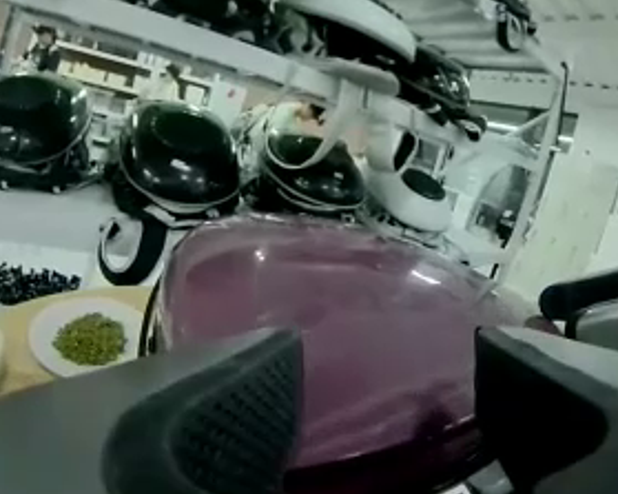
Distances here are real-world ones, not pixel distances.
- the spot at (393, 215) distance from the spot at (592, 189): 3.57 m
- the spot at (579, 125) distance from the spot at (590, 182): 0.92 m
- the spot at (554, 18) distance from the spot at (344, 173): 2.91 m
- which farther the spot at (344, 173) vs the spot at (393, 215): The spot at (393, 215)
